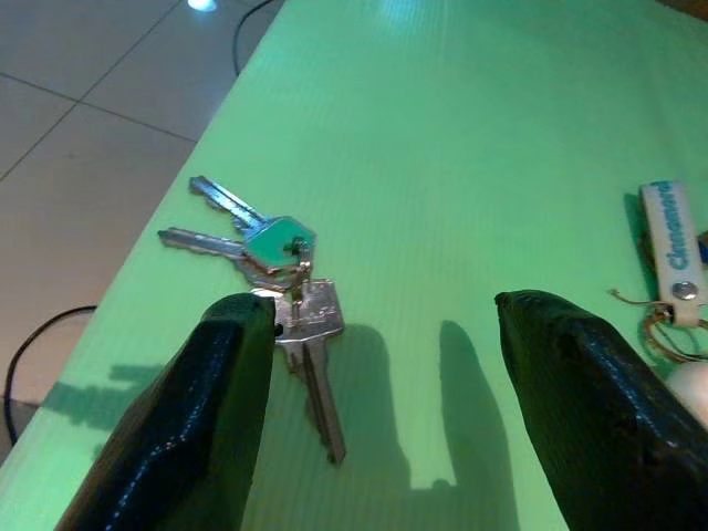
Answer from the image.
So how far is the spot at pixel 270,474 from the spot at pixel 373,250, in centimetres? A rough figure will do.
About 8 cm
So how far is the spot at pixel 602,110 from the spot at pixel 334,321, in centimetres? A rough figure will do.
About 22 cm
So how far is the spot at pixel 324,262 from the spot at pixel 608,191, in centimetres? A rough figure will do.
About 15 cm
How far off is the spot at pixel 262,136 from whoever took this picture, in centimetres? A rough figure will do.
About 17 cm
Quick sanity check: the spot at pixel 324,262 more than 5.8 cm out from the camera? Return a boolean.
True
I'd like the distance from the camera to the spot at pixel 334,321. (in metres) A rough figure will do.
About 0.13 m
